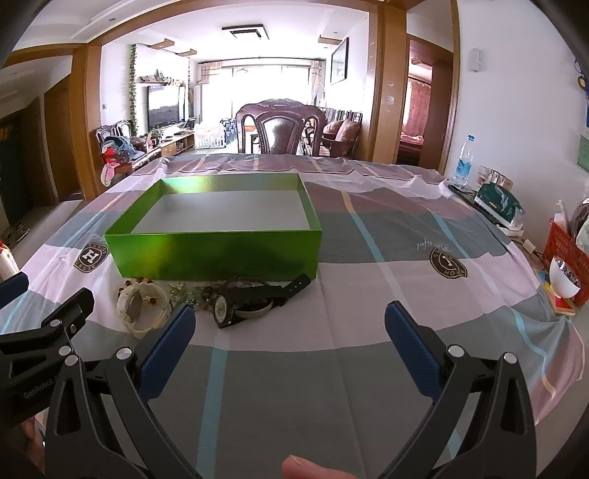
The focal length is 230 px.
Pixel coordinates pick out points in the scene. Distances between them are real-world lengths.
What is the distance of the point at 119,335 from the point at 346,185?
586 mm

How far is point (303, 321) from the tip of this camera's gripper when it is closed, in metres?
0.117

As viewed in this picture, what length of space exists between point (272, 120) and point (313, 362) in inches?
43.52

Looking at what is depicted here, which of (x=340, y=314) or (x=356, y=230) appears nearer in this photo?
(x=340, y=314)

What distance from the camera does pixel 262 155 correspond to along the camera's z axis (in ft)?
2.674

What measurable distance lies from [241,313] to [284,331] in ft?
0.155

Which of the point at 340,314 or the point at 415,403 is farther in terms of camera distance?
the point at 340,314

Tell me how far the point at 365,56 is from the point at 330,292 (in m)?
3.133

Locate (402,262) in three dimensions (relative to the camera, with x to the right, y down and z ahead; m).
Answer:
(0.175, 0.035, 0.325)

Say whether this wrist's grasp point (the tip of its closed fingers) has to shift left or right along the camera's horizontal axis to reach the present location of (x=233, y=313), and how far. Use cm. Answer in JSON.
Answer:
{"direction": "left", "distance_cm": 5.9}

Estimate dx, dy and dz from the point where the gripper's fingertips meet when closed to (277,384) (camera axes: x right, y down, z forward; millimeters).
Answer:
(-13, 92, 43)

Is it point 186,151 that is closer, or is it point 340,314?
point 340,314

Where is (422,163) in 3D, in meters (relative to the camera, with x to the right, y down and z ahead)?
(2.028, -1.176, 2.935)

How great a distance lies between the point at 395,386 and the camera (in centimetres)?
16.5

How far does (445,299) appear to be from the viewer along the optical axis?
25.7cm

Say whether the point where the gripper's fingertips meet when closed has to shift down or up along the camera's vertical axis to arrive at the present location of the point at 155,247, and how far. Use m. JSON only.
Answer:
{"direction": "up", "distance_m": 0.027}

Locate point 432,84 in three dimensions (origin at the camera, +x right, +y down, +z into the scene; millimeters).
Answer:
(2093, -2300, 2265)

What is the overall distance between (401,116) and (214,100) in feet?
15.624

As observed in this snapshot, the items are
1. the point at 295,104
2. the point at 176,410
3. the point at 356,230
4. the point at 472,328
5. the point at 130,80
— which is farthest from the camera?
the point at 130,80

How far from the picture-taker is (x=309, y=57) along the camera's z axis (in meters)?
4.263

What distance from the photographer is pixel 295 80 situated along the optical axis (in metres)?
4.623

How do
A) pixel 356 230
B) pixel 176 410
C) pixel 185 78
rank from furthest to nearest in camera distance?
pixel 185 78, pixel 356 230, pixel 176 410

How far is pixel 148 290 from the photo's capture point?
225 mm

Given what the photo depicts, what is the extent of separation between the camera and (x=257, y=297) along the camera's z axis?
0.226 metres

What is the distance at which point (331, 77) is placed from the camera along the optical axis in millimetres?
3943

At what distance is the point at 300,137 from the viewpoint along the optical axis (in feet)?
3.502

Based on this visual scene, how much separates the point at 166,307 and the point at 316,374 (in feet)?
0.572
